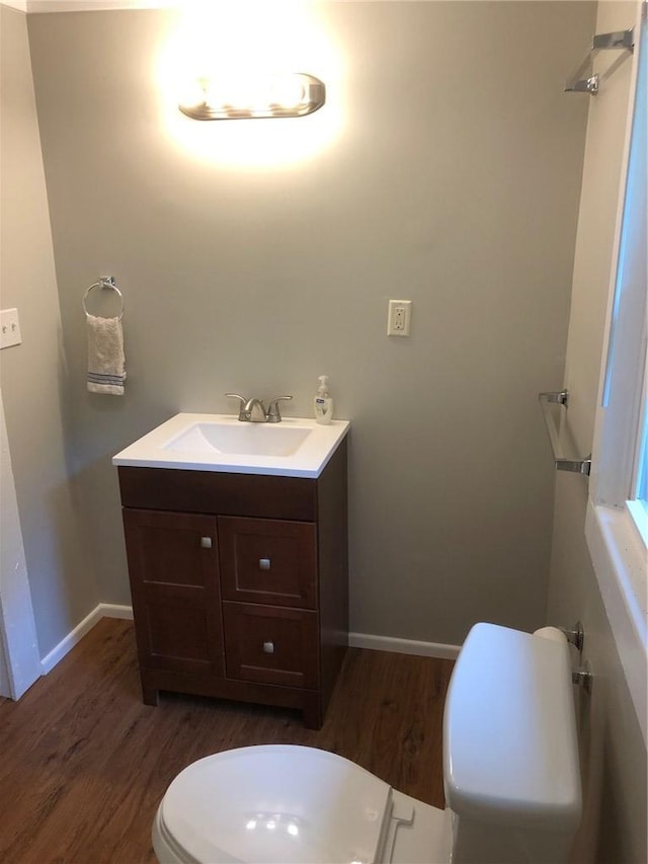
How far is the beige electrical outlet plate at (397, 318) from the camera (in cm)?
210.4
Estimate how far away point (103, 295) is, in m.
2.277
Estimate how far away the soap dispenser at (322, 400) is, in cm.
218.6
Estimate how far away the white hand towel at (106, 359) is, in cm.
229.1
